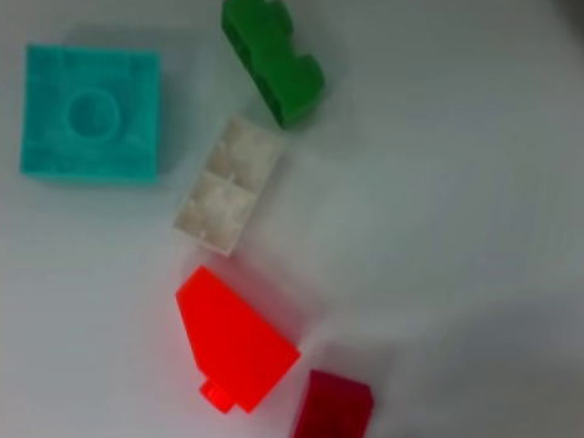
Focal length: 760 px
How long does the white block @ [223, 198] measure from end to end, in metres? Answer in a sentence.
At its longest, the white block @ [223, 198] measures roughly 0.031 metres.

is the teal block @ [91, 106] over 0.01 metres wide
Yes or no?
yes

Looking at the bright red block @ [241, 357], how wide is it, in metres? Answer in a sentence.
To grasp the bright red block @ [241, 357], the gripper must open about 0.018 metres.

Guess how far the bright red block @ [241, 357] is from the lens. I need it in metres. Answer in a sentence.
By my estimate, the bright red block @ [241, 357] is 0.177 metres from the camera.

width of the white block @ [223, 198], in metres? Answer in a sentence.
The white block @ [223, 198] measures 0.015 metres across.

